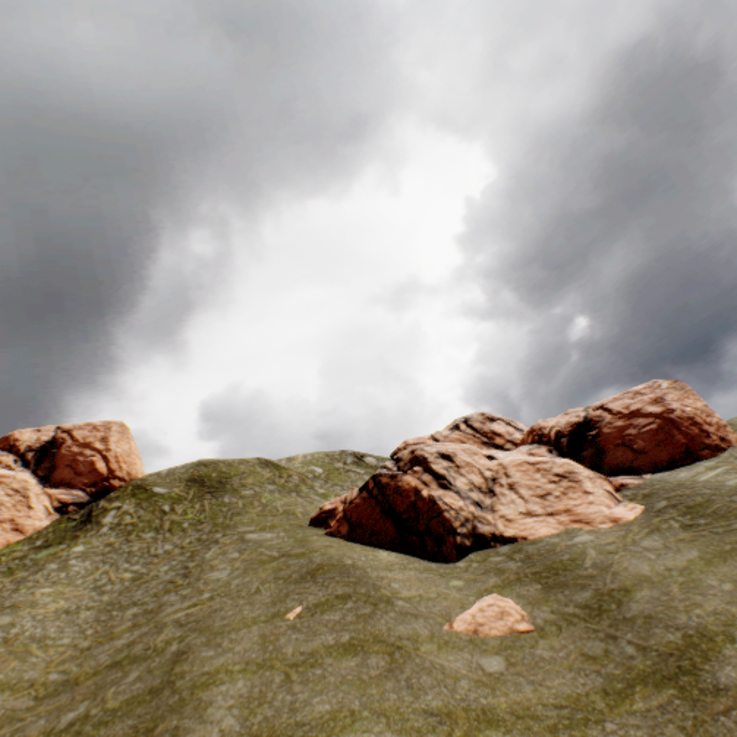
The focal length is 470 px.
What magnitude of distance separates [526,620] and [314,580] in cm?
911

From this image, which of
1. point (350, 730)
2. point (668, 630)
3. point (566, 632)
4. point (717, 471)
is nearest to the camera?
point (350, 730)

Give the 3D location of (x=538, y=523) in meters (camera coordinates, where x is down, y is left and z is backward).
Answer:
(7.78, -8.35, -22.28)

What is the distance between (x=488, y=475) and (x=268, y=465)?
80.9 feet

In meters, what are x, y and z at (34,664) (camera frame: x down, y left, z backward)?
(11.91, 13.22, -18.42)

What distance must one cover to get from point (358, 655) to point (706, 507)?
48.3 feet

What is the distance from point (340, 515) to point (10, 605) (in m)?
17.4

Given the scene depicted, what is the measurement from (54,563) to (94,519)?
6.30 metres

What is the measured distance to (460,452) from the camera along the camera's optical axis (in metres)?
29.0

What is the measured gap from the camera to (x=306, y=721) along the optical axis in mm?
11149

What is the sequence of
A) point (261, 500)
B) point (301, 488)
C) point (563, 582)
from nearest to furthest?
point (563, 582) < point (261, 500) < point (301, 488)

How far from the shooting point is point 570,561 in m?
17.7

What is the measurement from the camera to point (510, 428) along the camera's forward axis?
51674 mm

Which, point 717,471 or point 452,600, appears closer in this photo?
point 452,600

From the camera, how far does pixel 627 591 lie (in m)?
14.5

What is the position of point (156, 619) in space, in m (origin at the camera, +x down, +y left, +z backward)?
(11.20, 9.31, -20.37)

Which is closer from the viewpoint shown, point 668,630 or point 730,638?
point 730,638

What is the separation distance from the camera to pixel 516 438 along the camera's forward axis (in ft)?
161

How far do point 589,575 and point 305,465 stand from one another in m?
34.9

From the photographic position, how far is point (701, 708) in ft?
31.5

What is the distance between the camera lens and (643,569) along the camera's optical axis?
15354 millimetres

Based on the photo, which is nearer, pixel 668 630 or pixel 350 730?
pixel 350 730

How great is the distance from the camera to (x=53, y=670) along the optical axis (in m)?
18.0
